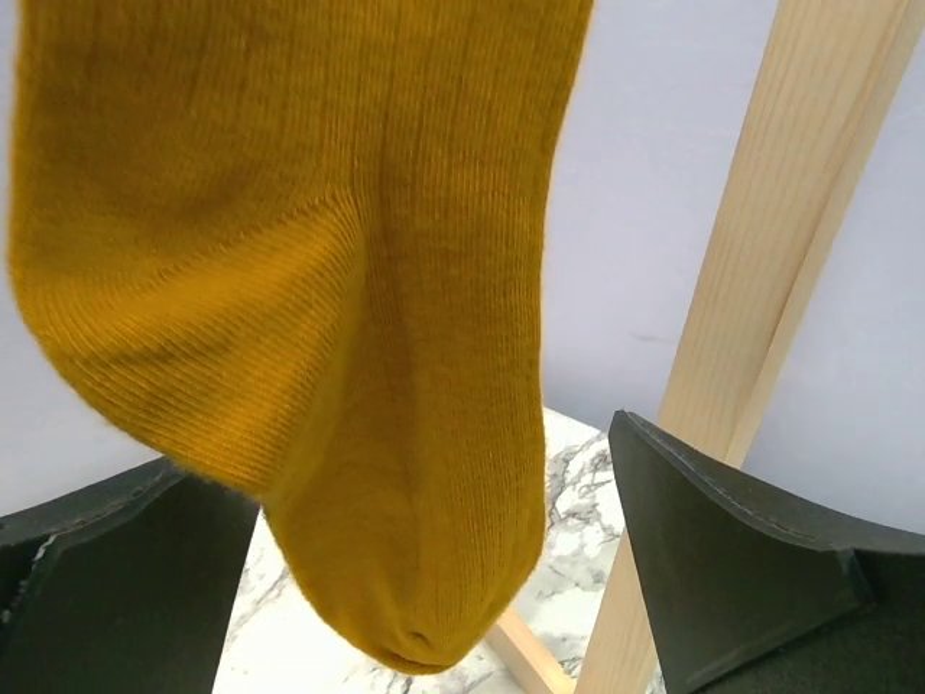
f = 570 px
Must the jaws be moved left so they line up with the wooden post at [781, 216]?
No

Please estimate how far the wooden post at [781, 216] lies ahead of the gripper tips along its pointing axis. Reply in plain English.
Moving straight along its axis, the tool tip reaches the level of the wooden post at [781, 216] after 2.1 centimeters.

